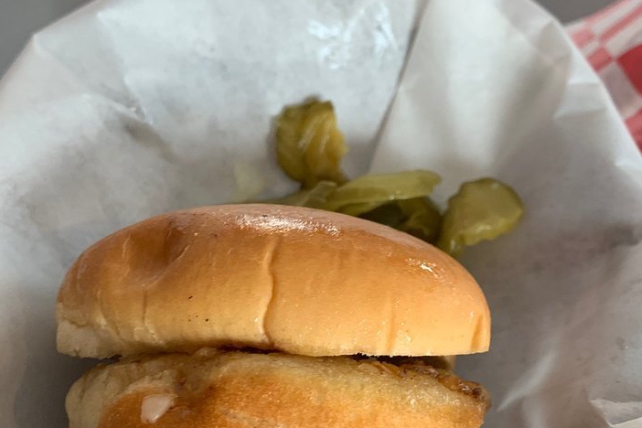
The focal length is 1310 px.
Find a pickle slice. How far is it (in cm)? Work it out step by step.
Location: (381, 190)
Edge pixels: (330, 200), (439, 177)
Size in pixels = √((439 − 330)² + (200 − 177)²) = 111 px
Physical size ≈ 2.7 cm
Depth = focal length × physical size ÷ size in pixels = 1310 × 2.7 ÷ 111 = 31.9 cm
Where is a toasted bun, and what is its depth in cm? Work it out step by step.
Location: (268, 289)
Edge pixels: (64, 283), (482, 293)
Size in pixels = √((482 − 64)² + (293 − 283)²) = 418 px
Physical size ≈ 7.6 cm
Depth = focal length × physical size ÷ size in pixels = 1310 × 7.6 ÷ 418 = 23.8 cm
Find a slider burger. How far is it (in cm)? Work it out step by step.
Location: (275, 346)
Edge pixels: (58, 328), (482, 349)
Size in pixels = √((482 − 58)² + (349 − 328)²) = 425 px
Physical size ≈ 7.7 cm
Depth = focal length × physical size ÷ size in pixels = 1310 × 7.7 ÷ 425 = 23.7 cm
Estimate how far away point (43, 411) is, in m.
0.27
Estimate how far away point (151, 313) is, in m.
0.24
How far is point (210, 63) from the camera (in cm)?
33.8
